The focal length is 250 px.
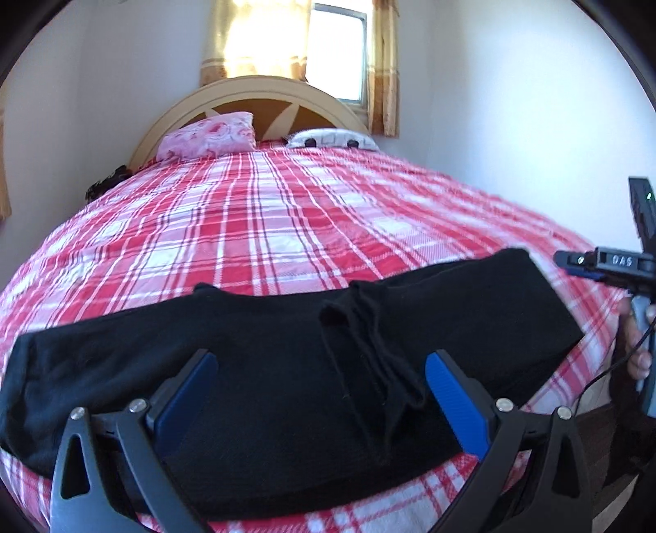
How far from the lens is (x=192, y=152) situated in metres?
1.02

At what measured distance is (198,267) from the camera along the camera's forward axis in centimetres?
26.3

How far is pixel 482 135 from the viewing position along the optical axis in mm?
1416

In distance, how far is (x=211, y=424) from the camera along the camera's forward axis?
0.11 meters

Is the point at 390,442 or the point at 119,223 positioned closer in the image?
the point at 390,442

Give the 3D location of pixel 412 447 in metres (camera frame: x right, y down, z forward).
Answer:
(0.052, 0.094, 0.111)

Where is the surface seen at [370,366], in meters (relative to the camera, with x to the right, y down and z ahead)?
(0.032, 0.055, 0.151)

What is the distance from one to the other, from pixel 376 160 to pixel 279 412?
1.17m

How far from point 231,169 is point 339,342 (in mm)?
801

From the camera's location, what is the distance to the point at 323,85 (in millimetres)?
1517

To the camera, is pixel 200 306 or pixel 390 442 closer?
pixel 390 442

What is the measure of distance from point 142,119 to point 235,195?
1.63m

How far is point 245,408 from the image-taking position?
0.407ft

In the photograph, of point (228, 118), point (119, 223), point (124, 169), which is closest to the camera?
point (119, 223)

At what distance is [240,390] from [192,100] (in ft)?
6.13

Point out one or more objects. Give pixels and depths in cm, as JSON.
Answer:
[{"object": "pink pillow", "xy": [209, 135], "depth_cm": 104.2}, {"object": "white spotted pillow", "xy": [332, 140], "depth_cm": 136.2}, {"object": "wooden headboard", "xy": [254, 99], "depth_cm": 135.5}]

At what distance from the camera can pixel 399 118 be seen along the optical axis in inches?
66.95

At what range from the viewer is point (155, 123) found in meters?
1.21
